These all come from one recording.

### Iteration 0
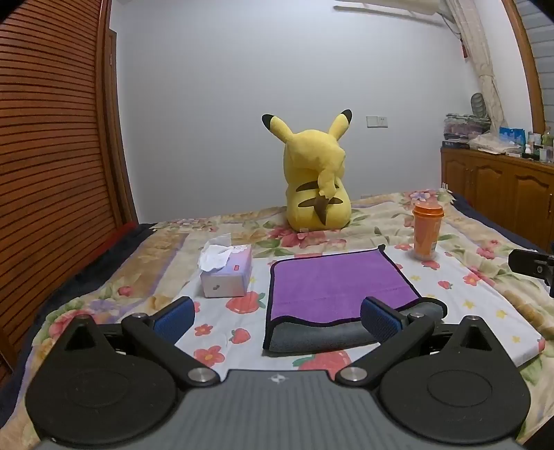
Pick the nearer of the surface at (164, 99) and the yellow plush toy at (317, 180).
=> The yellow plush toy at (317, 180).

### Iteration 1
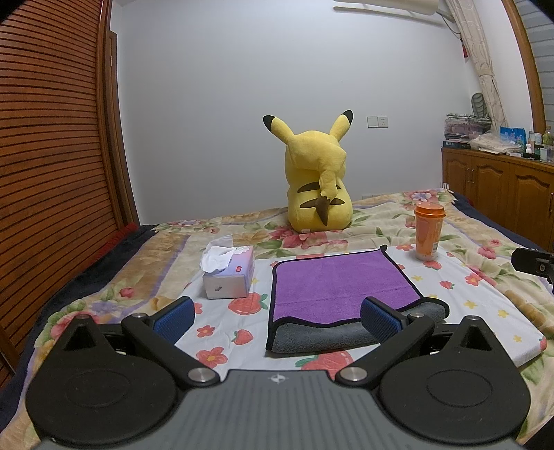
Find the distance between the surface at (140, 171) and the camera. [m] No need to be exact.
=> 1.77 meters.
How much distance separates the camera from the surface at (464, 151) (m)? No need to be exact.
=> 1.44 meters.
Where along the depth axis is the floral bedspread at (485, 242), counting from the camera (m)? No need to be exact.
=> 0.64 meters.

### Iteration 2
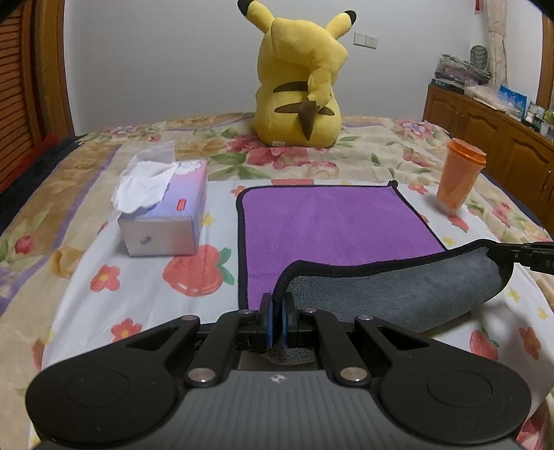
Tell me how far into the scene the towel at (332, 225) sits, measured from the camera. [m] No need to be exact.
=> 0.35 meters.
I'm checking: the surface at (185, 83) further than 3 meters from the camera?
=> No.
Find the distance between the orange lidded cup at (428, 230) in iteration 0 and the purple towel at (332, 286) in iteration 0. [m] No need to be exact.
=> 0.27 meters.
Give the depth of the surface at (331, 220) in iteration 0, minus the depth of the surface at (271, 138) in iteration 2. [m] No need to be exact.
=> 0.24 meters.

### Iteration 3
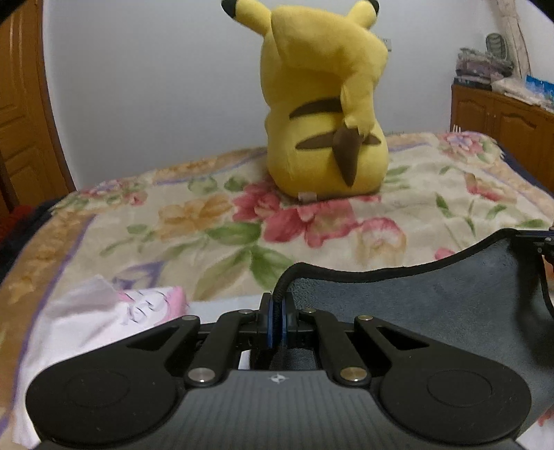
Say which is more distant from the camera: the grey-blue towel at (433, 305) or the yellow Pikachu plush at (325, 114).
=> The yellow Pikachu plush.
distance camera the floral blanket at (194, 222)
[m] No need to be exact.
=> 0.43 meters.
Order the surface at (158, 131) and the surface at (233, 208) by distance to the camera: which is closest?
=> The surface at (233, 208).
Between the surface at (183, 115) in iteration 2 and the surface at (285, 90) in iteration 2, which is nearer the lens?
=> The surface at (285, 90) in iteration 2.
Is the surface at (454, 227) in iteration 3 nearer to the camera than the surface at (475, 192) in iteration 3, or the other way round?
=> The surface at (454, 227) in iteration 3.

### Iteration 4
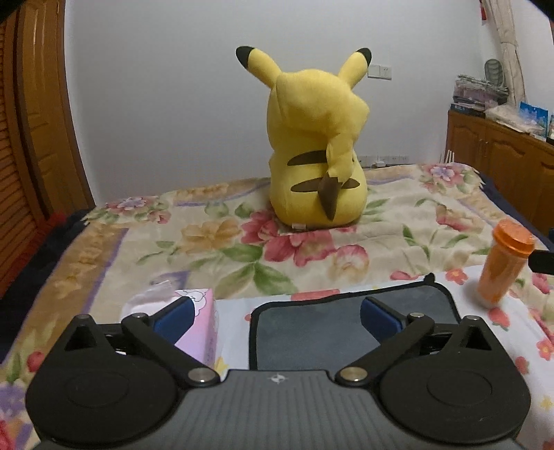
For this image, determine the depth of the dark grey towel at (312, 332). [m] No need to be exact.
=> 0.31 meters.
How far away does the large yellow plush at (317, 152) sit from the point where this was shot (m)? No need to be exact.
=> 0.51 meters.
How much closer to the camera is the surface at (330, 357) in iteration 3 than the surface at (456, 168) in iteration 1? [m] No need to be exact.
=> 1.53 meters.
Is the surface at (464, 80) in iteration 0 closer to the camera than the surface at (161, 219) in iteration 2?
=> No.
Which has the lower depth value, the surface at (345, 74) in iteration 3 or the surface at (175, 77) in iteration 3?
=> The surface at (345, 74) in iteration 3.
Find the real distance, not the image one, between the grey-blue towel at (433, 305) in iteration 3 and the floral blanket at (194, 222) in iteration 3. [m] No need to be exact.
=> 0.38 meters.
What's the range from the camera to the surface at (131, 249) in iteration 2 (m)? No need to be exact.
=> 0.27 meters.
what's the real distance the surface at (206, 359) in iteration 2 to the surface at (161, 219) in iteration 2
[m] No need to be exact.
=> 0.22 meters.
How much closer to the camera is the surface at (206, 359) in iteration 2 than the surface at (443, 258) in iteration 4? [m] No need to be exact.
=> 0.39 meters.
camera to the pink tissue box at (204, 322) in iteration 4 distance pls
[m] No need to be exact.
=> 0.28 meters.
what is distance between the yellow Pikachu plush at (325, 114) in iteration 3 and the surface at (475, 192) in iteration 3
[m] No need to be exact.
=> 0.37 meters.
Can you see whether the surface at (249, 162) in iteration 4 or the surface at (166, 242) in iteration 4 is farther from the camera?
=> The surface at (249, 162) in iteration 4.
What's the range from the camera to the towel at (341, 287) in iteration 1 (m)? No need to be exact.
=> 0.51 meters.
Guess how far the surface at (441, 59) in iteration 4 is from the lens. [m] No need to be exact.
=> 1.17 meters.
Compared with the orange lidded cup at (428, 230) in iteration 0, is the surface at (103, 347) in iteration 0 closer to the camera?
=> Yes.
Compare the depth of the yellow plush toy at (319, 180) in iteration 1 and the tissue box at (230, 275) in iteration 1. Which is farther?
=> The yellow plush toy.
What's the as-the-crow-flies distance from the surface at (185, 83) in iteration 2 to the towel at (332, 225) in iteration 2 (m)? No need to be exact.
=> 1.45 meters.
